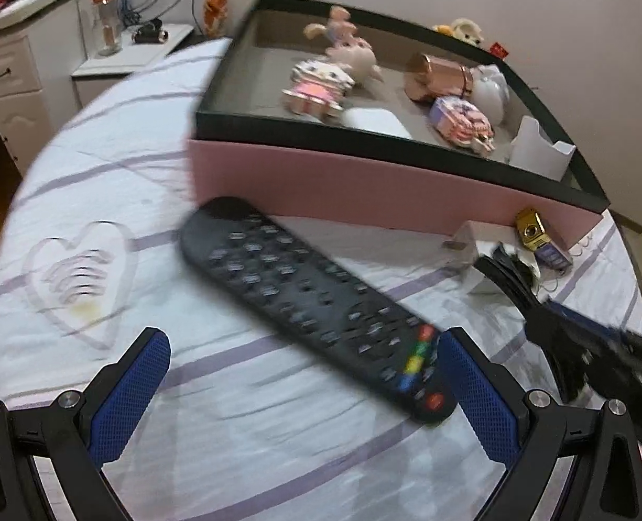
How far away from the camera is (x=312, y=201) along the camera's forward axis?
6.34 inches

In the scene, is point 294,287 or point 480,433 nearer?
point 480,433

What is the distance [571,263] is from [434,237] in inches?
4.90

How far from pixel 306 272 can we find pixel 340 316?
2.4 cm

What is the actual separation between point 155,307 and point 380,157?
0.395 feet

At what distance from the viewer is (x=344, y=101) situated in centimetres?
23.6

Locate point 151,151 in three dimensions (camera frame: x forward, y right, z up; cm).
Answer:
(17.1, -10.5, 6.7)

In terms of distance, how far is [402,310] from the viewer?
0.472 feet

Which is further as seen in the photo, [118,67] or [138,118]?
[118,67]

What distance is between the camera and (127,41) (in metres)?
0.746

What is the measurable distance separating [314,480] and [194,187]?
145mm

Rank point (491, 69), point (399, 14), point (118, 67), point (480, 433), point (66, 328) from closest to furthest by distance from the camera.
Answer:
1. point (480, 433)
2. point (66, 328)
3. point (491, 69)
4. point (118, 67)
5. point (399, 14)

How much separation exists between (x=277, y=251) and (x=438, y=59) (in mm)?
231

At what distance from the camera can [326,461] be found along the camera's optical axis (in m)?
0.111

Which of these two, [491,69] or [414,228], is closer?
[414,228]

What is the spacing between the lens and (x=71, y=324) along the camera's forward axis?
112 mm

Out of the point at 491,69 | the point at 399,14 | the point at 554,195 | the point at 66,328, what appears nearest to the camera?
the point at 66,328

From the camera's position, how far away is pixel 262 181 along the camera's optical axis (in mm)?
148

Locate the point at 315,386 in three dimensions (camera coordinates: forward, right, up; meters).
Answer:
(0.127, -0.002, -0.052)

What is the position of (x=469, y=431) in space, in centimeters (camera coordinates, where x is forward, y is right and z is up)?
(12.7, 7.2, -8.3)

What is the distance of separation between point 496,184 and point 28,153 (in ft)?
4.075

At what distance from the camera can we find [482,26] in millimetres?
859

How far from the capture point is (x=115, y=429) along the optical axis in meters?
0.065
